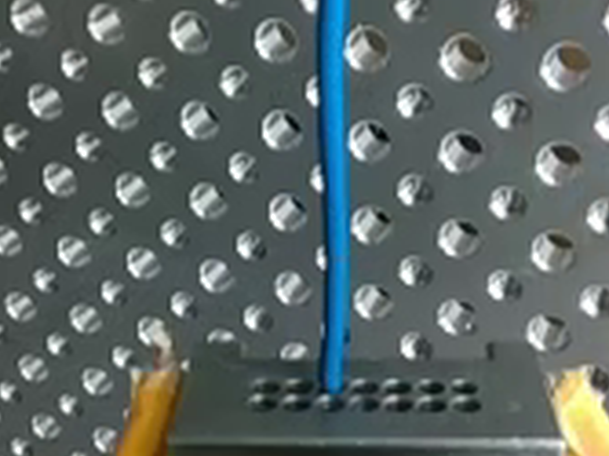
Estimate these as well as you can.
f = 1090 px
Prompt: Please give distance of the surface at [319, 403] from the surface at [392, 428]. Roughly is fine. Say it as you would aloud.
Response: One centimetre

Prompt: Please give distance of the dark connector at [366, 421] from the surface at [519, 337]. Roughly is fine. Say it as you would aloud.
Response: Twelve centimetres

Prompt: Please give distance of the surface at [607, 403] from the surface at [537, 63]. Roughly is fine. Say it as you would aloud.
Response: Eight centimetres

